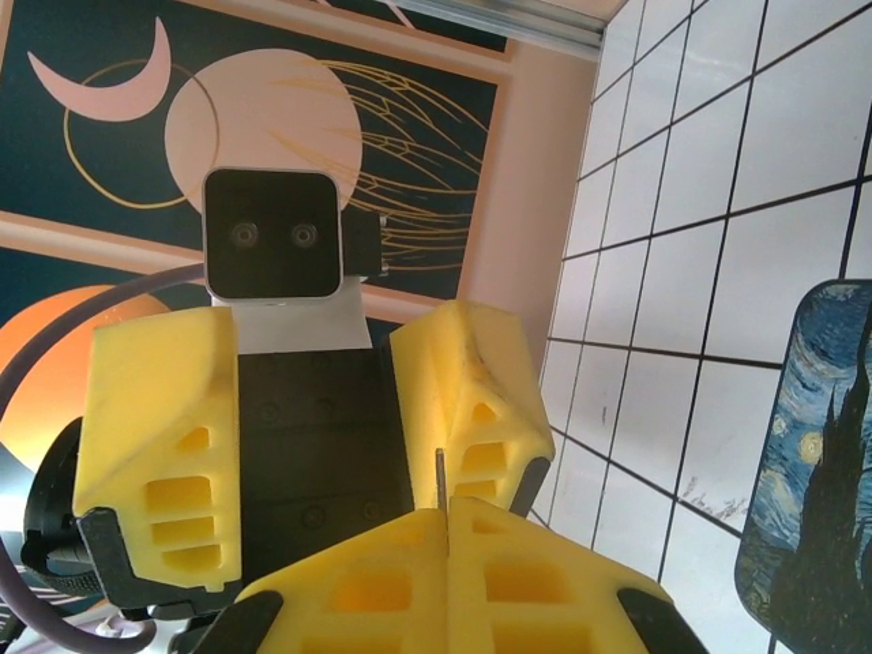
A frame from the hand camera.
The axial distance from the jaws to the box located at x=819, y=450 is 80mm.
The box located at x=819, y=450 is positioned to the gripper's right.
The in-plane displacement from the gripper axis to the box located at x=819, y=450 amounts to 131mm to the right and 47mm down.
